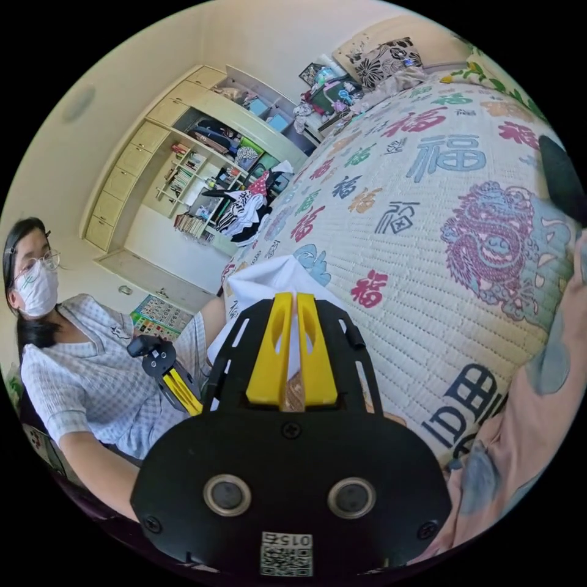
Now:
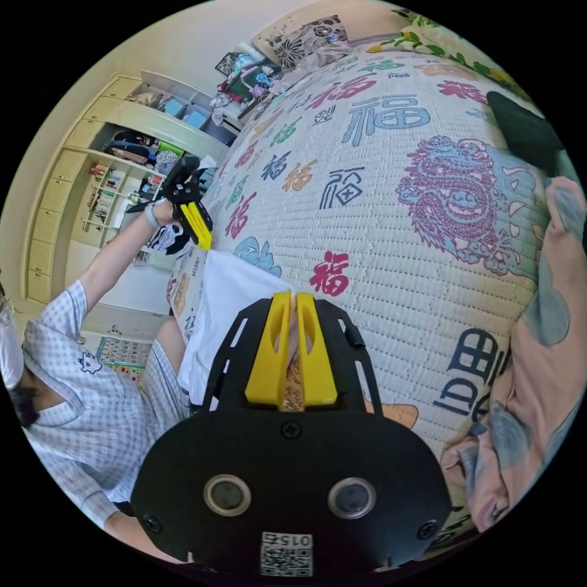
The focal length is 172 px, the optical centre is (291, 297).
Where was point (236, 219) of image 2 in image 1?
[302, 226]
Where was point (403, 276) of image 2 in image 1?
[427, 303]
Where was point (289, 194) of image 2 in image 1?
[352, 214]
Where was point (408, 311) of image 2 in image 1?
[423, 333]
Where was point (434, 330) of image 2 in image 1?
[441, 356]
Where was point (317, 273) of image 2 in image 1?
[358, 286]
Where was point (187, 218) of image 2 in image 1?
moved
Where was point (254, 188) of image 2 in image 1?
[324, 202]
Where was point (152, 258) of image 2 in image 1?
[215, 241]
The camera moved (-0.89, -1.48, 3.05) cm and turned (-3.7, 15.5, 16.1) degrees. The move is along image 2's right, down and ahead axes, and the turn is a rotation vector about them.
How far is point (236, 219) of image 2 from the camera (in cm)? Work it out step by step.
In image 1: (302, 226)
Lens distortion: too large to triangulate
Depth by eye: about 32.6 cm
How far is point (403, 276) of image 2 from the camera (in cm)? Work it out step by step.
In image 1: (427, 303)
Lens distortion: too large to triangulate
Depth by eye: about 11.1 cm
